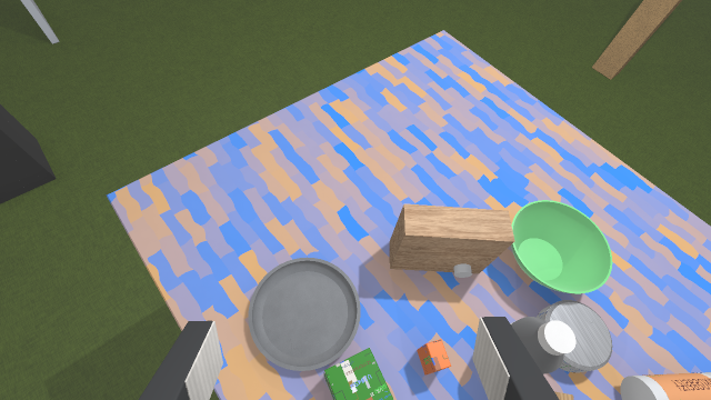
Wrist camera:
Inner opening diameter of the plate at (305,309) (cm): 13.2 cm
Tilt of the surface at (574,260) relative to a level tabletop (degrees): 54 deg
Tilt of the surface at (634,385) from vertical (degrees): 0 deg
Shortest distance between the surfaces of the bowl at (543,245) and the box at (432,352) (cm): 14.9 cm
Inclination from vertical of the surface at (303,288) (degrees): 90 deg
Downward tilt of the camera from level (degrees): 59 deg
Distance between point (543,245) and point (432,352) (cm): 26.4 cm
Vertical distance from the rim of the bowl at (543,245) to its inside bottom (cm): 5.5 cm
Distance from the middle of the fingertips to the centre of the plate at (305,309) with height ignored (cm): 9.7 cm
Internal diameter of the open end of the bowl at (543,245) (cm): 13.2 cm
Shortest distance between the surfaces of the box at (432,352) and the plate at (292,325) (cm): 7.9 cm
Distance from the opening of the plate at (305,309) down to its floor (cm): 1.1 cm
